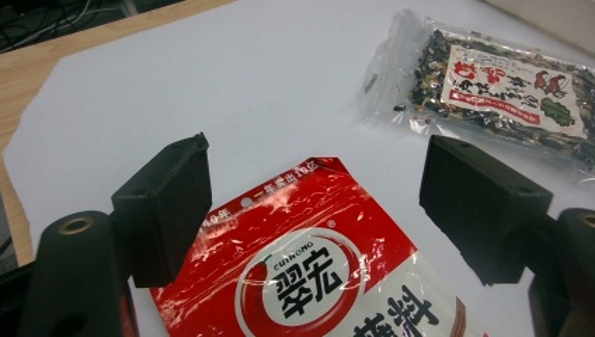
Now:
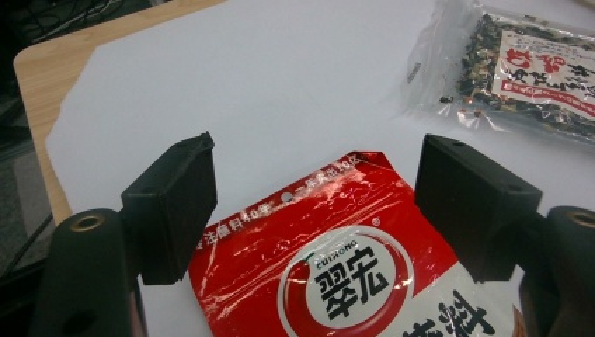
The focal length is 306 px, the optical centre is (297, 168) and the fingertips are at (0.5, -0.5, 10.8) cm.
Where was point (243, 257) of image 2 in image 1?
[202, 262]
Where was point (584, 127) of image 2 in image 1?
[520, 132]
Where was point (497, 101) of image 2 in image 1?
[445, 109]
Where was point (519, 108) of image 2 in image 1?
[465, 116]
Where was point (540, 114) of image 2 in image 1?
[483, 121]
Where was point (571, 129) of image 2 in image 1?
[510, 134]
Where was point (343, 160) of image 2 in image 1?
[301, 166]
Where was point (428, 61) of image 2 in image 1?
[384, 72]
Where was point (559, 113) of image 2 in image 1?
[498, 119]
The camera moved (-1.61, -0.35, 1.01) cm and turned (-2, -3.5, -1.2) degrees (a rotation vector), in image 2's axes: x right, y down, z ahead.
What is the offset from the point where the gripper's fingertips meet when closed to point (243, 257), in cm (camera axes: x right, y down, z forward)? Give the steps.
Match in image 1: (202, 262)
Lens distortion: small
Corrected for the turn = (202, 262) rotated by (2, 3.5, 1.2) degrees = (221, 247)
Shift in x = 221 - 243 = -22 px
Pixels from centre = 221 - 297 = -76 px
Depth = (focal length * move right - pixels from centre * move ahead) / shift = (306 * (-1.61) - (-76) * 1.01) / (-22) = (-492.66 - (-76.76)) / (-22) = -415.9 / (-22) = 18.9 cm
Right of the camera = (x - centre x) * depth / focal length = (243 - 297) * 18.9 / 306 = -3.3 cm
Down from the camera = (y - centre y) * depth / focal length = (257 - 168) * 18.9 / 306 = 5.5 cm
Offset = (right, down, depth) - fingertips = (-3.3, 5.5, 18.9) - (0.5, -0.5, 10.8) = (-3.8, 6.0, 8.1) cm
Would closing now pinch that exact spot? no
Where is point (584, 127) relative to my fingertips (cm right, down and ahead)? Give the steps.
Match in image 1: (520, 132)
Lens distortion: small
Corrected for the turn = (520, 132) rotated by (2, 3.5, 1.2) degrees = (552, 124)
Shift in x = 552 - 584 = -32 px
Pixels from centre = 552 - 297 = 255 px
Depth = (focal length * move right - pixels from centre * move ahead) / shift = (306 * (-1.61) - 255 * 1.01) / (-32) = (-492.66 - 257.55) / (-32) = -750.21 / (-32) = 23.4 cm
Right of the camera ≈ 22.2 cm
Down from the camera ≈ -3.2 cm
Offset = (right, down, depth) - fingertips = (22.2, -3.2, 23.4) - (0.5, -0.5, 10.8) = (21.7, -2.7, 12.6) cm
Would closing now pinch that exact spot? no
